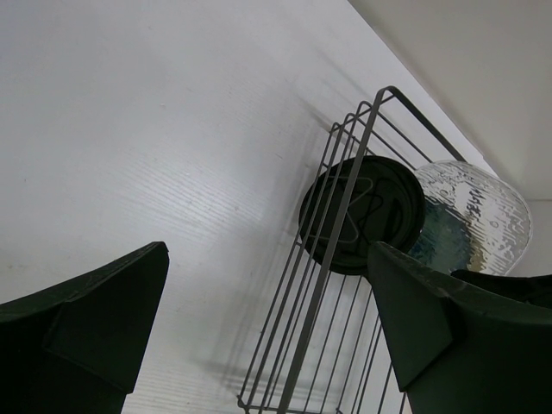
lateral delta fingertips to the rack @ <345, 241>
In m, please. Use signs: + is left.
-0.082
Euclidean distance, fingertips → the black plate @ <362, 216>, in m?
0.260
